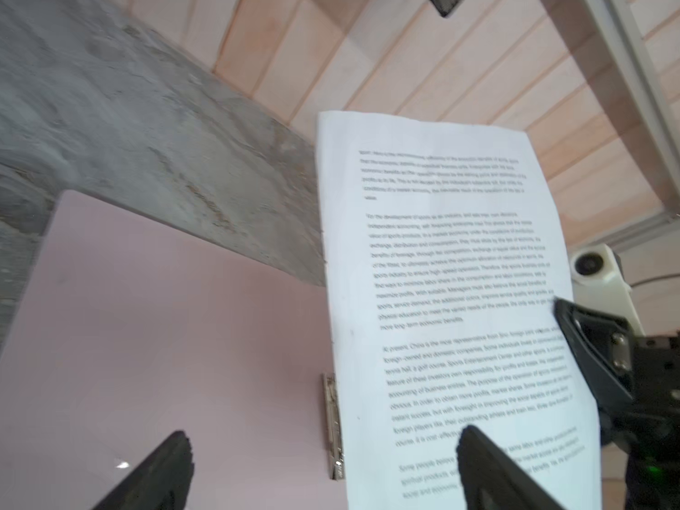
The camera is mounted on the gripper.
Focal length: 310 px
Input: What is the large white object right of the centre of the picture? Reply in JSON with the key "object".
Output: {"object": "printed paper"}
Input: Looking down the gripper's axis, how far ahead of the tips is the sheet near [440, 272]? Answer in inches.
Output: 4.6 in
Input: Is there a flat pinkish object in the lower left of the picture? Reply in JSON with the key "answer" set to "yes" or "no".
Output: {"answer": "yes"}
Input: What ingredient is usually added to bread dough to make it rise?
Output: Yeast
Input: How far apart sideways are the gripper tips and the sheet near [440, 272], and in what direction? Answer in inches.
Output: right: 3.1 in
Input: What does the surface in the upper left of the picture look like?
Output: It is a grey surface with a marble-like pattern.
